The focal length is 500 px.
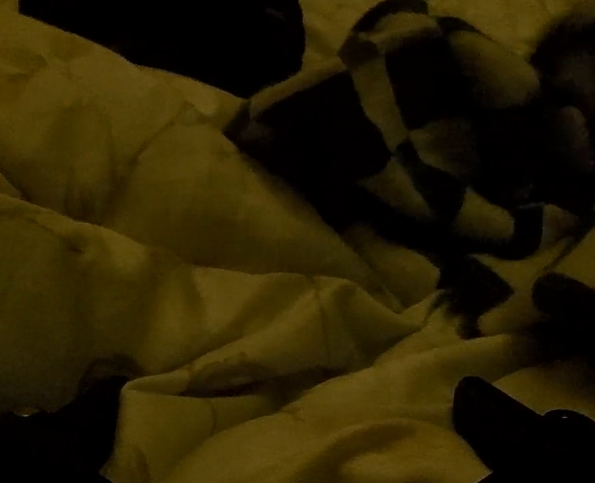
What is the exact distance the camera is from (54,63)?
0.643ft

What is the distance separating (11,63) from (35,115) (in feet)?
0.154

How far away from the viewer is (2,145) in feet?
0.521

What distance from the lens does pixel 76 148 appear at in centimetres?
17.0

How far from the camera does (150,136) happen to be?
0.621 ft

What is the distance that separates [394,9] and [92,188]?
20.1 centimetres

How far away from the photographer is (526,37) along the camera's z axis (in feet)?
1.833

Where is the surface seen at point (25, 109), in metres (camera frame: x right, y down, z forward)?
(-0.105, -0.052, 0.170)

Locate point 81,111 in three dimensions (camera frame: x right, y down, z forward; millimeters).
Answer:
(-84, -51, 179)

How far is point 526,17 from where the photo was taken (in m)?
0.603

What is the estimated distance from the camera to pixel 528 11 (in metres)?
0.615

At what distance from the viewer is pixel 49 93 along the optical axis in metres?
0.179

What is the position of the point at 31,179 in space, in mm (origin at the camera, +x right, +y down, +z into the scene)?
(-93, -23, 159)

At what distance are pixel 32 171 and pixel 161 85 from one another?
0.075 m

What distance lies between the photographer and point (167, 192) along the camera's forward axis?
17.6 centimetres
